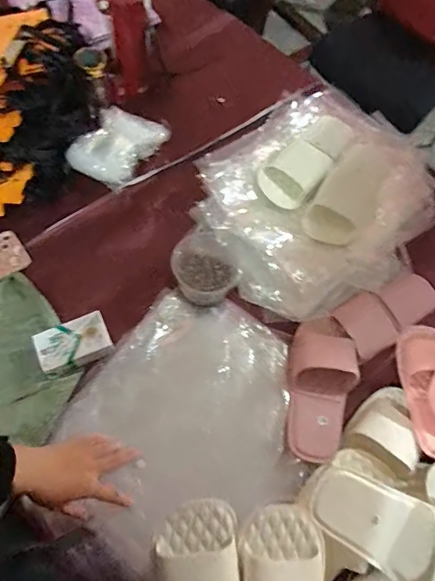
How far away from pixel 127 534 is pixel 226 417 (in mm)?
208

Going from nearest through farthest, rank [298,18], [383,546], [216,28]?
[383,546] < [216,28] < [298,18]

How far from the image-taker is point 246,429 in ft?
2.235

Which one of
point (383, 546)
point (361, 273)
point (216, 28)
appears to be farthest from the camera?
point (216, 28)

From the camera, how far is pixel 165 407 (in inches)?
27.36

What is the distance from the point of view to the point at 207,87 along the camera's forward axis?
1.071 metres

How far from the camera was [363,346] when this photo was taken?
744mm

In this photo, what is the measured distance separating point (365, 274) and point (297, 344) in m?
0.193

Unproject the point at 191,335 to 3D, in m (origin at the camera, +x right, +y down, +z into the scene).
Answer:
(-0.042, 0.072, 0.734)

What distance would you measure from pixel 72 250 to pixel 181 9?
2.324 ft

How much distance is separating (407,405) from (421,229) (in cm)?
34.5

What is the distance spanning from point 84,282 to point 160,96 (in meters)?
0.472

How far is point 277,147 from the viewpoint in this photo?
919 millimetres

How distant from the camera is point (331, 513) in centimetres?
59.4

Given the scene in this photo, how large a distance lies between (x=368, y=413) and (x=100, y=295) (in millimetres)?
477

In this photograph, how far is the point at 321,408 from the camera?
689 mm

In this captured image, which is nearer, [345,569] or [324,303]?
[345,569]

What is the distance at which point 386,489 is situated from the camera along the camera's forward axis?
1.981 feet

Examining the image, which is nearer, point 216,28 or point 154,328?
point 154,328

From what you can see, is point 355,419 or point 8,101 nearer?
point 355,419

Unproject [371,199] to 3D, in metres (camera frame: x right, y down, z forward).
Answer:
(0.294, -0.172, 0.862)

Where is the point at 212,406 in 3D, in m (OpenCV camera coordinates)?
(-0.008, 0.178, 0.697)

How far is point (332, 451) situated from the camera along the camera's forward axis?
0.667m
